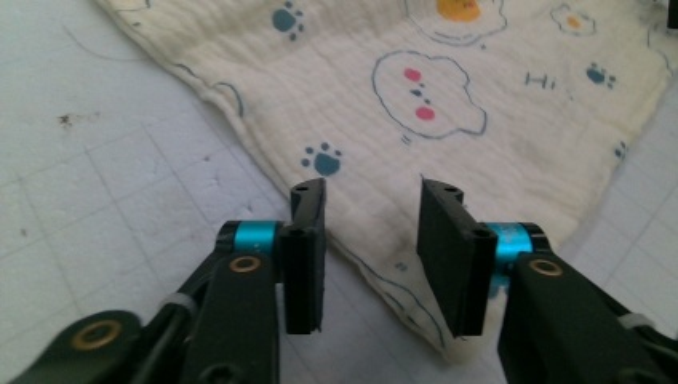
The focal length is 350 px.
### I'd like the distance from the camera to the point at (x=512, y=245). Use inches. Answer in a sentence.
Along the camera's viewing axis, the point at (x=512, y=245) is 3.0 inches out.

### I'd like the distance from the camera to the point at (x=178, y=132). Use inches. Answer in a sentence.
Along the camera's viewing axis, the point at (x=178, y=132) is 5.0 inches out.

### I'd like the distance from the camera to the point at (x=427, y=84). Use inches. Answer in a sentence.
Along the camera's viewing axis, the point at (x=427, y=84) is 6.3 inches out.

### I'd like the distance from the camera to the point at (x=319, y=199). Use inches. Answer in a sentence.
Along the camera's viewing axis, the point at (x=319, y=199) is 3.3 inches out.

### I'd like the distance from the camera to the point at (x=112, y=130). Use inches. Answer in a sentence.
Along the camera's viewing axis, the point at (x=112, y=130) is 4.9 inches out.

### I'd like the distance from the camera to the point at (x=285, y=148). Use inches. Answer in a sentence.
Along the camera's viewing axis, the point at (x=285, y=148) is 5.1 inches out.

